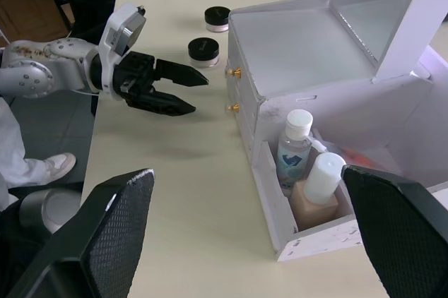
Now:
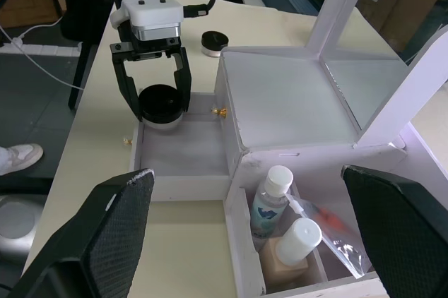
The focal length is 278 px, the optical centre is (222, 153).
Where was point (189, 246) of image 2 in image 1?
[221, 206]
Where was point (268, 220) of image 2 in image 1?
[294, 167]
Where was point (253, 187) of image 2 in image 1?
[275, 138]
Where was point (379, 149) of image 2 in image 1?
[400, 80]
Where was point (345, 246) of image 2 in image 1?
hidden
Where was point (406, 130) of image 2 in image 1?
[427, 56]
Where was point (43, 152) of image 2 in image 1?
[76, 160]
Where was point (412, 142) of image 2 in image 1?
[437, 70]
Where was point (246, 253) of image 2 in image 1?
[276, 201]
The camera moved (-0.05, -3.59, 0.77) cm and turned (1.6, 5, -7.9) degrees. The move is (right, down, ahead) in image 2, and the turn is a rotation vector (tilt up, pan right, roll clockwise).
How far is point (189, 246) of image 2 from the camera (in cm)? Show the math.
In image 1: (221, 206)
Lens distortion: small
With the camera's turn undone = (221, 206) rotated by (-1.6, -5, 7.9) degrees = (189, 212)
Shift in y = 212 - 246 = -34 px
Pixels from centre = 212 - 153 = 59 px
Depth = (focal length * move down - pixels from centre * move ahead) / shift = (278 * (-3.59) - 59 * 0.77) / (-34) = (-998.02 - 45.43) / (-34) = -1043.45 / (-34) = 30.7 cm
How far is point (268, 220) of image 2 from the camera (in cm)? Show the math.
In image 1: (294, 167)
Lens distortion: small
With the camera's turn undone = (294, 167) rotated by (-1.6, -5, 7.9) degrees = (266, 182)
Shift in y = 182 - 220 = -38 px
Pixels from centre = 182 - 153 = 29 px
Depth = (focal length * move down - pixels from centre * move ahead) / shift = (278 * (-3.59) - 29 * 0.77) / (-38) = (-998.02 - 22.33) / (-38) = -1020.35 / (-38) = 26.9 cm
